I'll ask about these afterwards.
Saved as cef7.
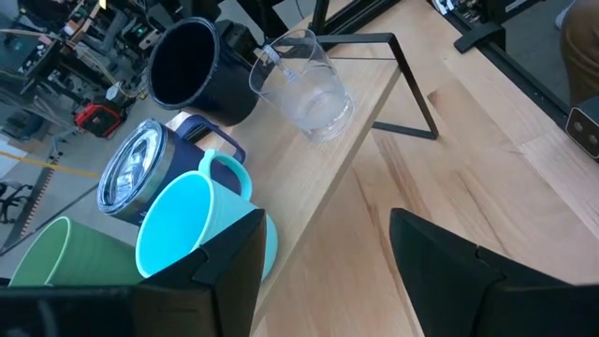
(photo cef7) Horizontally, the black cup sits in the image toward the left.
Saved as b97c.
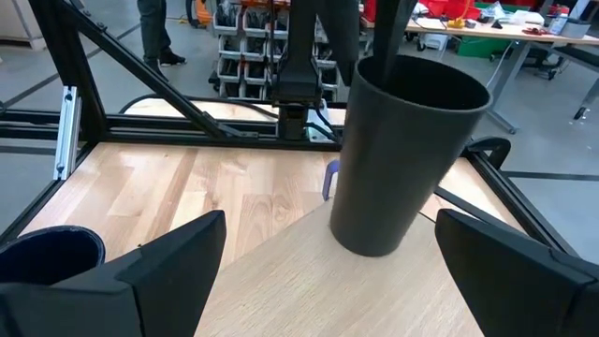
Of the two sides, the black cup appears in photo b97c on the right.
